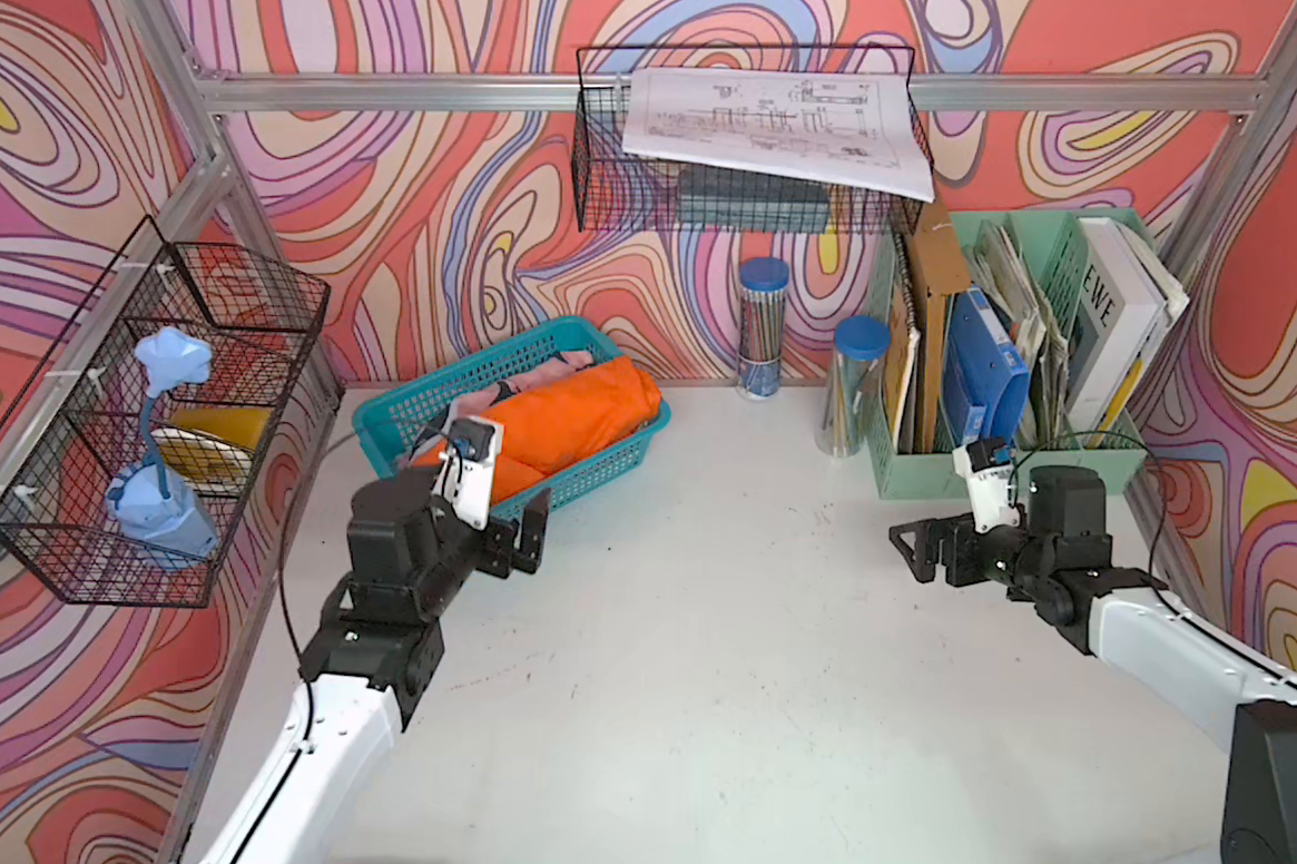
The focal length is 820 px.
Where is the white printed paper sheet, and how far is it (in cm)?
(832, 129), 84.6 cm
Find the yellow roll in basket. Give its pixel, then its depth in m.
(206, 448), 0.716 m
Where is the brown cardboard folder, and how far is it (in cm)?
(936, 251), 90.3 cm
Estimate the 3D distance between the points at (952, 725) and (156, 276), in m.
0.955
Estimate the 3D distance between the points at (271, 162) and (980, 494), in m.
0.901
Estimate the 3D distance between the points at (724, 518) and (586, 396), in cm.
24.4
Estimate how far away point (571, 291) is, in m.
1.141
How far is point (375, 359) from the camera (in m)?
1.225
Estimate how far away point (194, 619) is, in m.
0.927
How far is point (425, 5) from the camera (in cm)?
86.2
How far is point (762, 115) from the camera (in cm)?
85.3
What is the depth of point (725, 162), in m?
0.749
